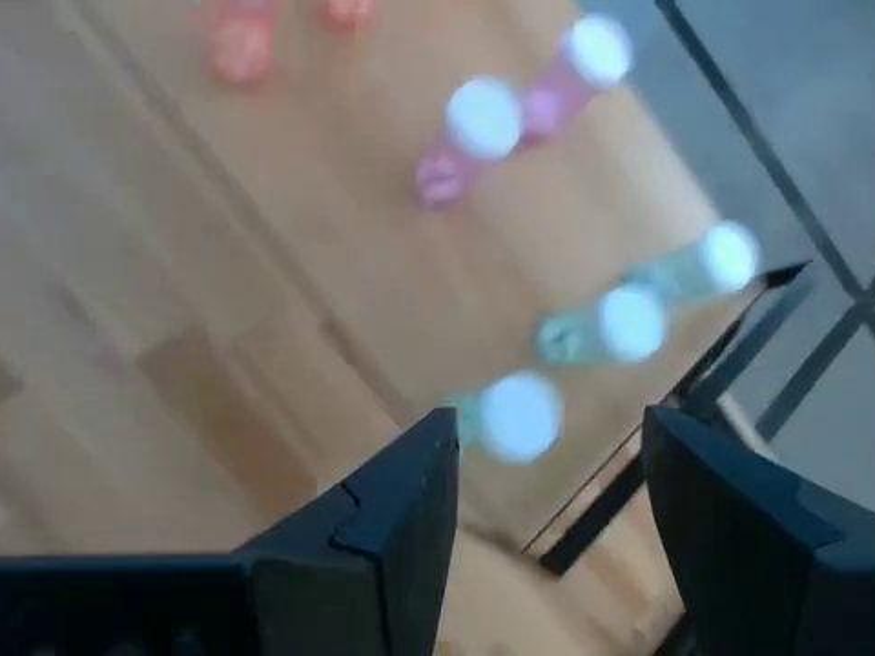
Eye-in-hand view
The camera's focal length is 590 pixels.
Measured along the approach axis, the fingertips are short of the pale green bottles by 7.5 cm.
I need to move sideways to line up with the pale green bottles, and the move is 0.8 cm to the left.
